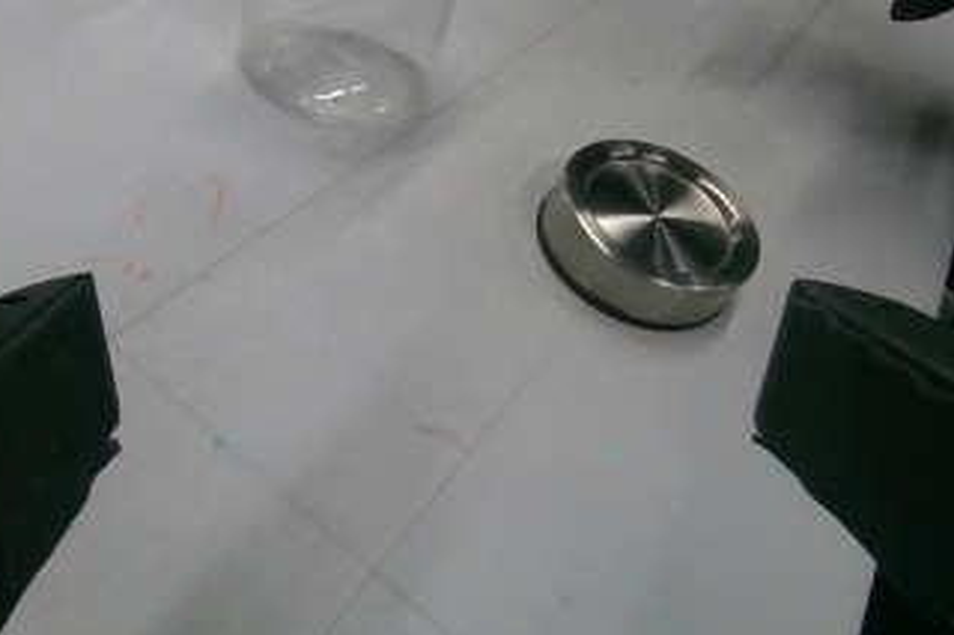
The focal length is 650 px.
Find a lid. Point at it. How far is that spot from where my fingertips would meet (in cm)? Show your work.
Where the fingertips would meet: pixel (425, 330), depth ≈ 10.8 cm
Lid: pixel (648, 231), depth ≈ 21.4 cm
Forward = object depth - fingertip depth = 21.4 - 10.8 = 10.6 cm
Right of the fingertips ≈ 7.9 cm
Down from the fingertips ≈ -3.8 cm
Straight-line distance = sqrt(forward^2 + right^2 + down^2) = sqrt(10.6^2 + 7.9^2 + (-3.8)^2) = 13.8 cm
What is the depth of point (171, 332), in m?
0.176
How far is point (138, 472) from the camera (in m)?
0.152
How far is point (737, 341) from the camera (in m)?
0.219
